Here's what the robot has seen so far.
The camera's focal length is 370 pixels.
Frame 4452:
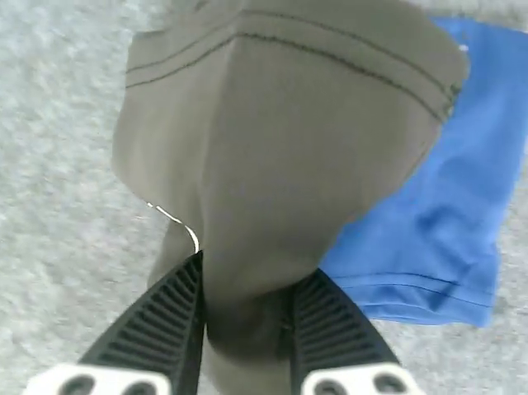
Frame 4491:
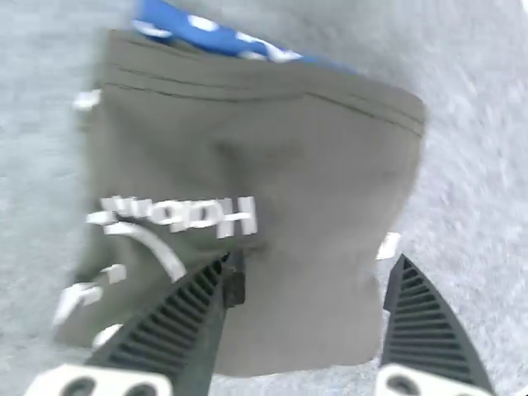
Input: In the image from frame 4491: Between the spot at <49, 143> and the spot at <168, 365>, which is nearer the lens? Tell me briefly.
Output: Looks like the spot at <168, 365>.
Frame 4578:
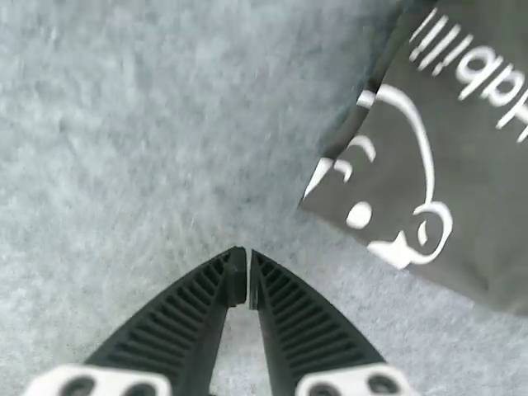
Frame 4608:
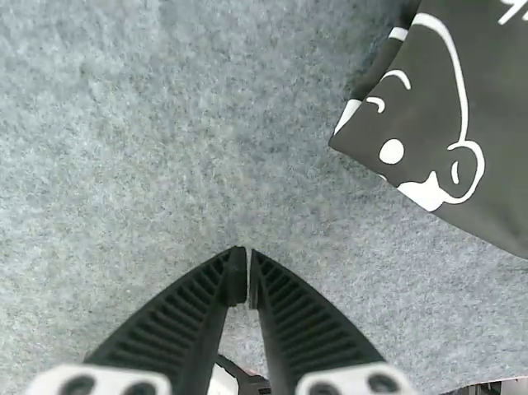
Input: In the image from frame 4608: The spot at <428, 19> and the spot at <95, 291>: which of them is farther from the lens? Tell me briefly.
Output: That's the spot at <95, 291>.
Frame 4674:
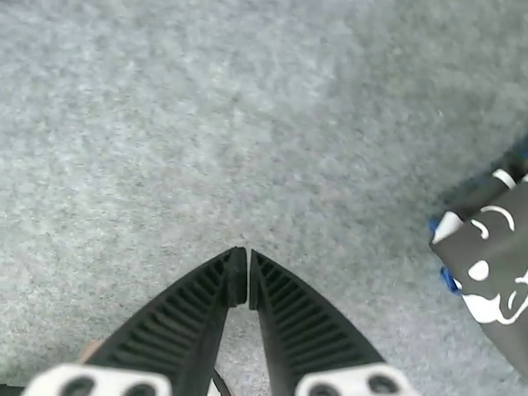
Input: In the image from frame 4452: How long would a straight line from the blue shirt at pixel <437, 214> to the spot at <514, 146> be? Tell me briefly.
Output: Roughly 48 mm in a straight line.
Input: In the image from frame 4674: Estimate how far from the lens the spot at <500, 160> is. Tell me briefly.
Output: It's about 225 mm away.
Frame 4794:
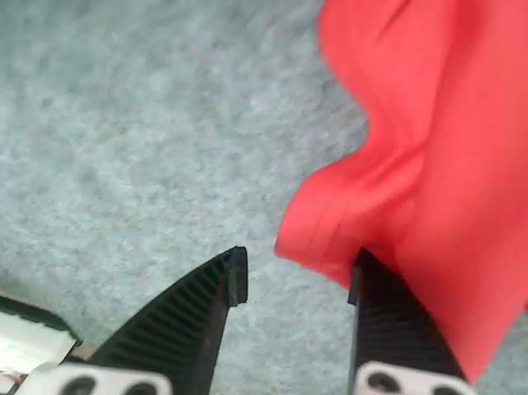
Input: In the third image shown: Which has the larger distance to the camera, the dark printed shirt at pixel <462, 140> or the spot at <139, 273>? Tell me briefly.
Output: My answer is the spot at <139, 273>.
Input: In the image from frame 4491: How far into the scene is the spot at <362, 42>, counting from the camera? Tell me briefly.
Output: About 217 mm from the camera.
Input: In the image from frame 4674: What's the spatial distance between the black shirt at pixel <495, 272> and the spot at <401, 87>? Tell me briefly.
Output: It's about 113 mm.
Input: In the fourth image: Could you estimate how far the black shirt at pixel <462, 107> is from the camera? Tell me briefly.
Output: About 164 mm from the camera.
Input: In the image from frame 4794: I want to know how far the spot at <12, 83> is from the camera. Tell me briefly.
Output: The depth is 130 mm.
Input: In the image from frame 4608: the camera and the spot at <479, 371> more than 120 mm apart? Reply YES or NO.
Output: YES.
